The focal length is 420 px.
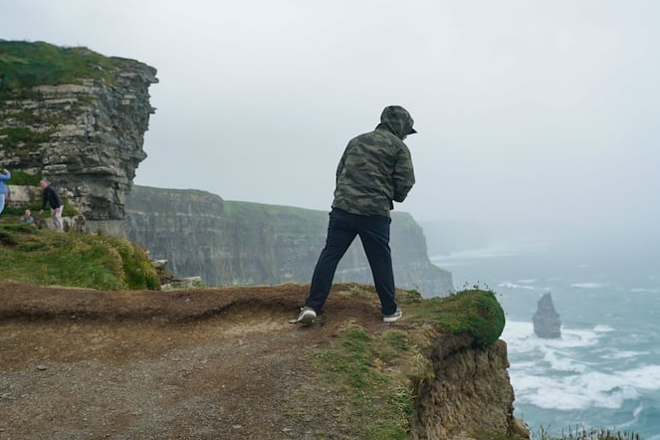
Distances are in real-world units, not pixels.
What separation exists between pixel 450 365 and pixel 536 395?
6468 centimetres

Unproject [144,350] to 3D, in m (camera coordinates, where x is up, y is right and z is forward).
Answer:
(-1.97, -2.78, 6.39)

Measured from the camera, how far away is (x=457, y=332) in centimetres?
723

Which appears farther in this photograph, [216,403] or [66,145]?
[66,145]

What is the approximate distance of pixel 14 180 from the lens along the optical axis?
67.2ft

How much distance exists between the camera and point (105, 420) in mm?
4389

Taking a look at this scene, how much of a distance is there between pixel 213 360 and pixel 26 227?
11380 millimetres

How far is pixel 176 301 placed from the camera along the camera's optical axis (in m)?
8.43

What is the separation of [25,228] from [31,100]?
13847 mm

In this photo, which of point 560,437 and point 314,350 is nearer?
point 314,350

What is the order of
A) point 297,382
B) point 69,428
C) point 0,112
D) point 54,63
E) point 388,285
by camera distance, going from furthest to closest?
point 54,63, point 0,112, point 388,285, point 297,382, point 69,428

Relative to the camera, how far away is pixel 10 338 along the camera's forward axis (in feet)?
21.3

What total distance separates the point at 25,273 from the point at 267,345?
7.98 metres

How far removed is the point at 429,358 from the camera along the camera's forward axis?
628 cm

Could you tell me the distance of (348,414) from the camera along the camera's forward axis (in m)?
4.41

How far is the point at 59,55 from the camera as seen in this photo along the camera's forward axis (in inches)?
1130

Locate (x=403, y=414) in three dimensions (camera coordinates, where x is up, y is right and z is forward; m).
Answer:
(-2.11, 0.80, 4.56)

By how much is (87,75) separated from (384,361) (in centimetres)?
2852

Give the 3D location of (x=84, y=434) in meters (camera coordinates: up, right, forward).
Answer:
(-2.08, -2.38, 4.12)

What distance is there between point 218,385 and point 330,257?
2821mm

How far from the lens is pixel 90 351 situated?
626 centimetres

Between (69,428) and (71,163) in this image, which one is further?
(71,163)

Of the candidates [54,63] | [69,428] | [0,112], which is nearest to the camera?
[69,428]
